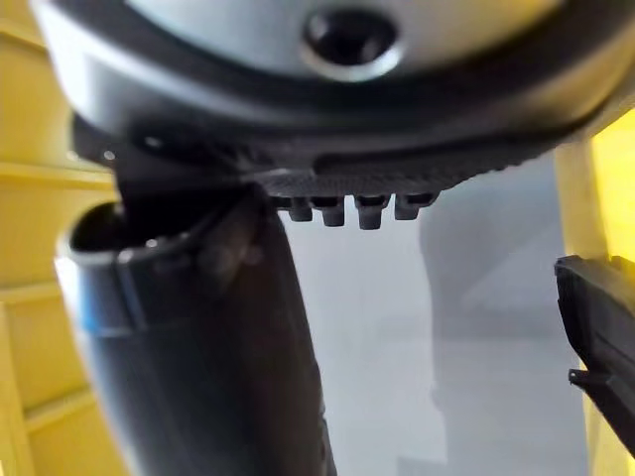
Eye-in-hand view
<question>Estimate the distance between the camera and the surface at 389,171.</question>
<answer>~0.073 m</answer>
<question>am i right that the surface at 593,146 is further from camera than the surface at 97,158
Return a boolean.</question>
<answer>True</answer>
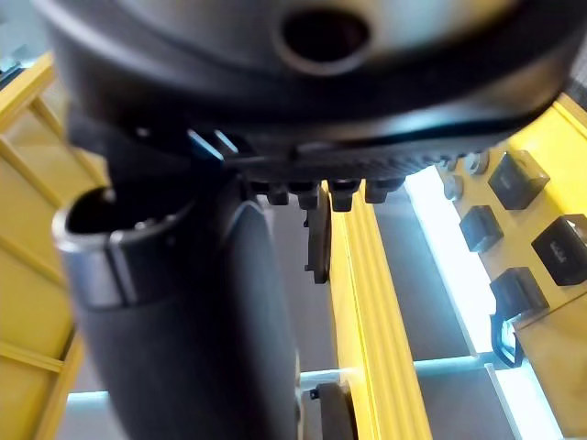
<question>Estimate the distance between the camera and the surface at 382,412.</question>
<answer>~0.240 m</answer>
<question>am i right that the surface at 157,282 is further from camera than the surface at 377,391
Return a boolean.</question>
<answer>False</answer>
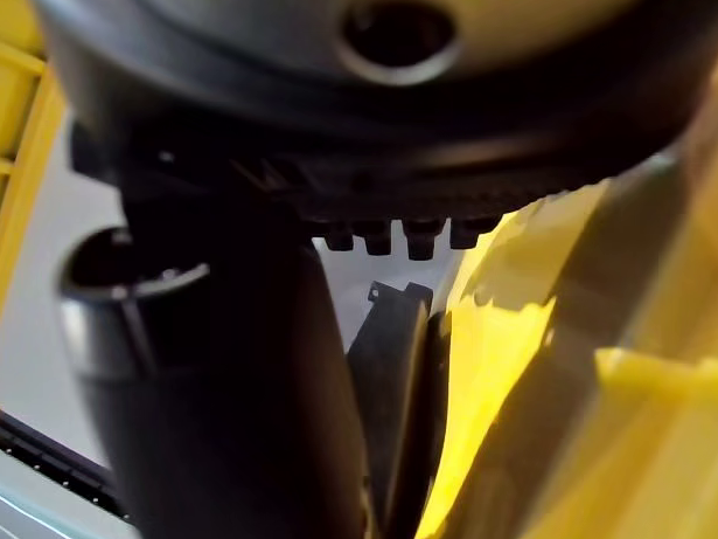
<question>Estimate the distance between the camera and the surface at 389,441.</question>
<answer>~0.097 m</answer>
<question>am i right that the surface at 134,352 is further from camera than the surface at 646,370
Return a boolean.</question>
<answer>False</answer>
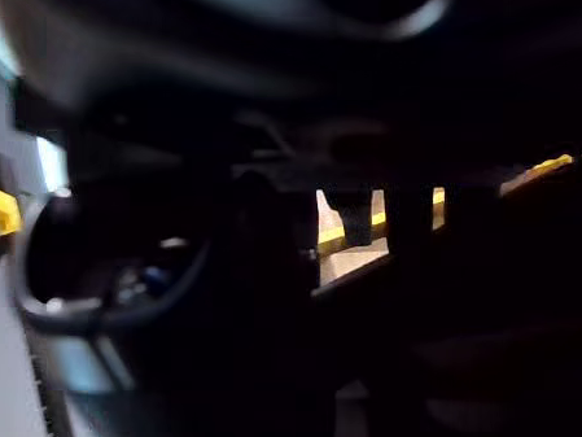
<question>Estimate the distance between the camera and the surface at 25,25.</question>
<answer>~0.063 m</answer>
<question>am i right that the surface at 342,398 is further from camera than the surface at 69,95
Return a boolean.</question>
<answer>True</answer>
